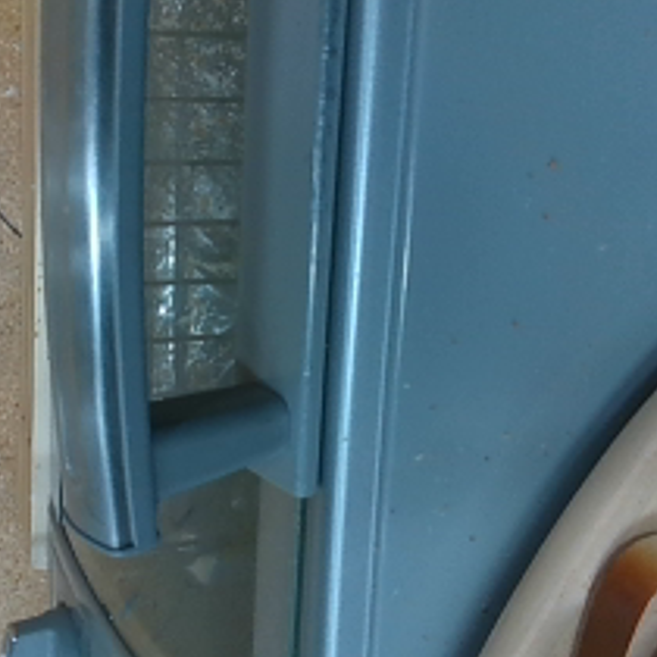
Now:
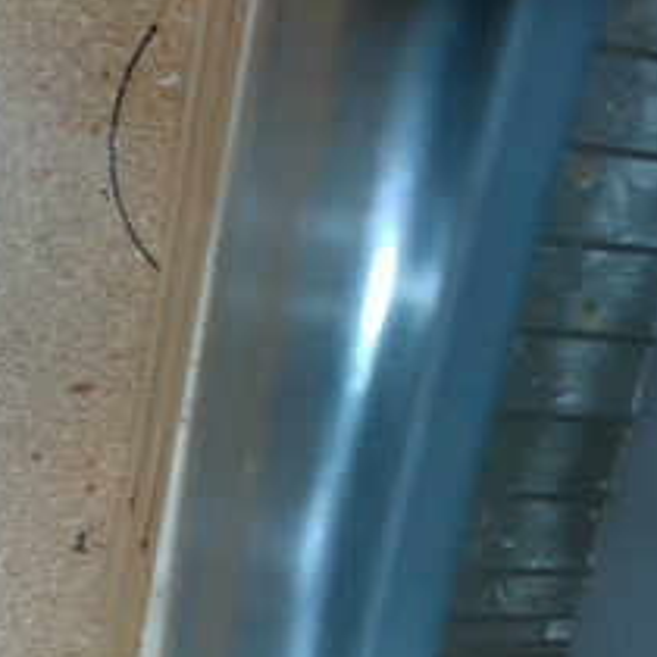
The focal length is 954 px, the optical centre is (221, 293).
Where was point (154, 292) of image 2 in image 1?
[21, 254]
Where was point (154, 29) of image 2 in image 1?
out of view
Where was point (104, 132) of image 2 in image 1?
out of view
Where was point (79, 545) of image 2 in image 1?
out of view
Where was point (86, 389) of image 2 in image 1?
out of view
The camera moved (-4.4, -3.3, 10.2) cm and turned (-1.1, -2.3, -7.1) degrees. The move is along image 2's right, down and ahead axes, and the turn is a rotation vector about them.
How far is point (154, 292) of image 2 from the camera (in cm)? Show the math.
In image 1: (21, 254)
Lens distortion: small
Corrected for the turn = (21, 254) rotated by (1.1, 2.3, 7.1) degrees = (68, 214)
Parallax in x = 68 - 154 = -86 px
Pixels from centre = 68 - 221 = -153 px
Depth = (focal length * move right - pixels from centre * move ahead) / parallax = (954 * (-4.4) - (-153) * 10.2) / (-86) = (-4197.6 - (-1560.6)) / (-86) = -2637 / (-86) = 30.7 cm
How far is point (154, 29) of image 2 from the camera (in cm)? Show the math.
In image 1: out of view, so can't triangulate
Estimated depth ~ 28.5 cm
